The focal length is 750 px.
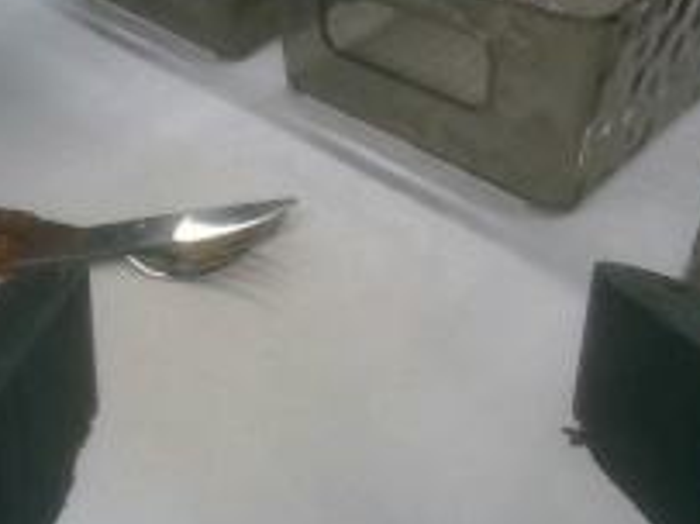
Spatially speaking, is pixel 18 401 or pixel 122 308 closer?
pixel 18 401

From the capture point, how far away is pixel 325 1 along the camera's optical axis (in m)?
0.299

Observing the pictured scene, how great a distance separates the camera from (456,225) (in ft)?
0.922

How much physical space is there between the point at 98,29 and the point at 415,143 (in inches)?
8.42

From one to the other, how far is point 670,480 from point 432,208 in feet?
0.674

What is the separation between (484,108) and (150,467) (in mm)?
166

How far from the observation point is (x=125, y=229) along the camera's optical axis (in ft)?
0.899

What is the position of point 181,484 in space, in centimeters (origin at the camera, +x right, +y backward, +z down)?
(-4.8, -20.7, 6.3)

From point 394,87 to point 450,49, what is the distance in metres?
0.039

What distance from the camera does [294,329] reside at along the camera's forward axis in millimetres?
247

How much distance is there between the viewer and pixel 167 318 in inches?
9.92

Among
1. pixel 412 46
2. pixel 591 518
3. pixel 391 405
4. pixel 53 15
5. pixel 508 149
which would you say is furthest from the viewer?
pixel 53 15

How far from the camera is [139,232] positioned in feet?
0.894

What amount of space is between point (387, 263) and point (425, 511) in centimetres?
9.4

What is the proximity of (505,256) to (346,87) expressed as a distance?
0.351 feet

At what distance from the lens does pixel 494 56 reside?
0.256m

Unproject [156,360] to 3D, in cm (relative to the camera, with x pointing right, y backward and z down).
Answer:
(-6.3, -24.0, 3.2)

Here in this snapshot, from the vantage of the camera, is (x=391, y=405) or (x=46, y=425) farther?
(x=391, y=405)

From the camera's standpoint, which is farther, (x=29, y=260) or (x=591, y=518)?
(x=29, y=260)

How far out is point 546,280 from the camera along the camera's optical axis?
0.259 metres

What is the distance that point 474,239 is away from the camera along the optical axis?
275 millimetres

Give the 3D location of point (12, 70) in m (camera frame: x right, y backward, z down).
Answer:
(-0.181, -0.382, -0.102)

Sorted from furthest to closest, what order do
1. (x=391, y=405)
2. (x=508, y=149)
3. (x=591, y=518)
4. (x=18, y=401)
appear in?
(x=508, y=149)
(x=391, y=405)
(x=591, y=518)
(x=18, y=401)
